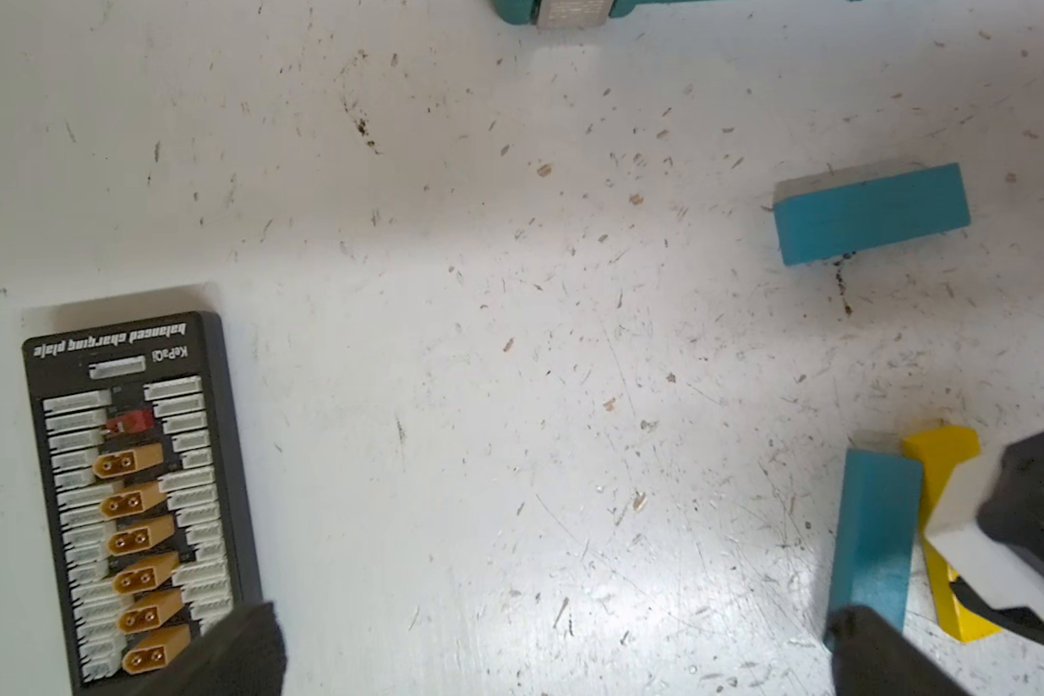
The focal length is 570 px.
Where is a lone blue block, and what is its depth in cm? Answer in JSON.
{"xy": [869, 211], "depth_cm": 26.9}
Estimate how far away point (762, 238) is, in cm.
27.7
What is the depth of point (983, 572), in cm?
16.9
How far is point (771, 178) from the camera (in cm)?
27.9
